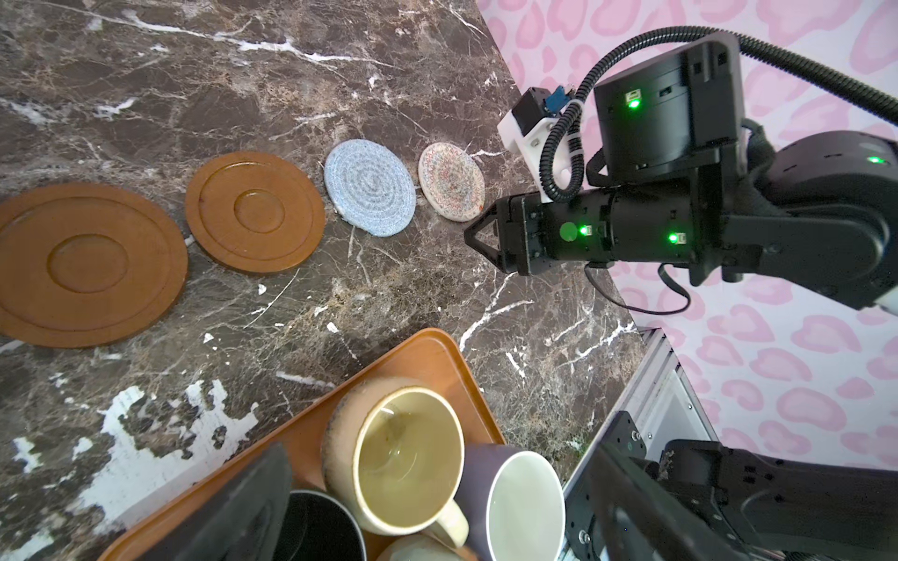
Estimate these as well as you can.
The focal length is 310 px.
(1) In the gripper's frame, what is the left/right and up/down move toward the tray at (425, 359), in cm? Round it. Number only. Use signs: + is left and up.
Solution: 1, -13
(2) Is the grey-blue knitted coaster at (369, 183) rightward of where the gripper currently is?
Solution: no
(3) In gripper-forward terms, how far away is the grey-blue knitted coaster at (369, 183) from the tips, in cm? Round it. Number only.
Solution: 30
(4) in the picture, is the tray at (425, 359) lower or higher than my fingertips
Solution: higher
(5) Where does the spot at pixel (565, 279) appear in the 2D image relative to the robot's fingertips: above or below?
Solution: above
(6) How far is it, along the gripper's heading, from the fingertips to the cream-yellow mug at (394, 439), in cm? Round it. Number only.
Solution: 14
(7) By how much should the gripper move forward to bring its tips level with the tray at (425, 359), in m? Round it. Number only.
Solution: 0.20
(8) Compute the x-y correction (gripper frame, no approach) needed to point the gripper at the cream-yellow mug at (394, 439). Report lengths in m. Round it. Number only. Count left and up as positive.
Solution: 0.04, -0.16
